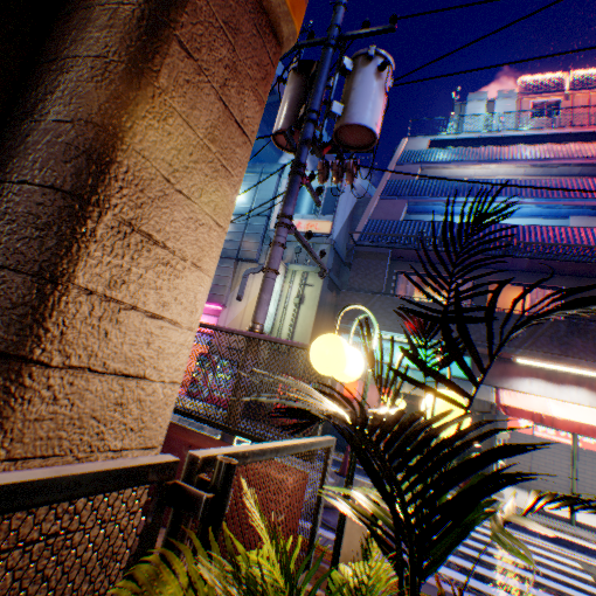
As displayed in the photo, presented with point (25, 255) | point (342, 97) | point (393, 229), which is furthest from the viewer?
point (393, 229)

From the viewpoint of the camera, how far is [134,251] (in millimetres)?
2041

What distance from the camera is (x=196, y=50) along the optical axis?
2237 mm

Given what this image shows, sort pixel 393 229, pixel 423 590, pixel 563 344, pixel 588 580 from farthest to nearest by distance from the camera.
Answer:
pixel 393 229 > pixel 563 344 > pixel 588 580 > pixel 423 590

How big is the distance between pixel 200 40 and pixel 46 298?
6.09ft

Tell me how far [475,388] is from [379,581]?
32.4 inches

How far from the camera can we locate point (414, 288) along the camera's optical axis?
1493 cm

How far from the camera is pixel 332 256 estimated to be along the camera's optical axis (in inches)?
723

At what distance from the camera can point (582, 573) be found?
26.1ft

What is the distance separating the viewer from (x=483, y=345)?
39.4 feet

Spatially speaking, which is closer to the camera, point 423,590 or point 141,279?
point 141,279

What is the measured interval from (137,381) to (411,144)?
881 inches

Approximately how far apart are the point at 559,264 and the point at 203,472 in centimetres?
1379

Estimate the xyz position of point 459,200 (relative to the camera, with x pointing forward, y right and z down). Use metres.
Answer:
(15.66, 6.58, -4.08)

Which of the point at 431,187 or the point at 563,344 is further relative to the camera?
the point at 431,187

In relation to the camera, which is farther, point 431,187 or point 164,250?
point 431,187

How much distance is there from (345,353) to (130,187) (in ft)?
5.45

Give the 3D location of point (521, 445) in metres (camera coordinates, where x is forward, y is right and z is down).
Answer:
(1.14, 0.62, 0.41)

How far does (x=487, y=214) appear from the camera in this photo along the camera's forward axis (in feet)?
5.61

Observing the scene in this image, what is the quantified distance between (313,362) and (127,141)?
1.76 metres

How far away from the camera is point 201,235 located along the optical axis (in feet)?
8.41

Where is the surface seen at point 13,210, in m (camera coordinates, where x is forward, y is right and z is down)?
(1.68, -1.38, -0.42)

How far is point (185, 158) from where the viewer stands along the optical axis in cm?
229
